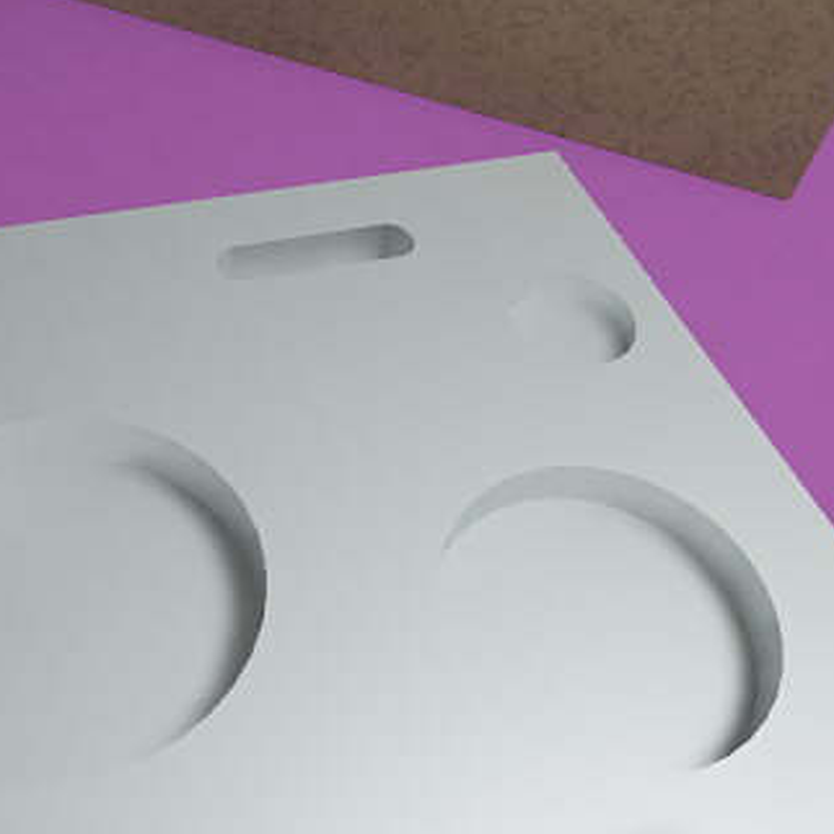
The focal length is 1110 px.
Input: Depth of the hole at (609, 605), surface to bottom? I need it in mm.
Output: About 8 mm.
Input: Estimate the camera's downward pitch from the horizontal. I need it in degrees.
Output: About 49°.
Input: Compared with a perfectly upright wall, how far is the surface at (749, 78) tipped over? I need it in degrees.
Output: About 0°.
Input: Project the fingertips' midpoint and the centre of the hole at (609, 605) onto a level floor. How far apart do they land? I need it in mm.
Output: About 52 mm.
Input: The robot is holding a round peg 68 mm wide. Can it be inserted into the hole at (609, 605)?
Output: No.
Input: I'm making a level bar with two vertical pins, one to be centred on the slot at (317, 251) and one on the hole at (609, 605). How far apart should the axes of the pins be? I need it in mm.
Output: About 73 mm.
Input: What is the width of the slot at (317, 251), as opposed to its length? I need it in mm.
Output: About 8 mm.
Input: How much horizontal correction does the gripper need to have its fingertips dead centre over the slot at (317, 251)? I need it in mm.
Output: About 98 mm.
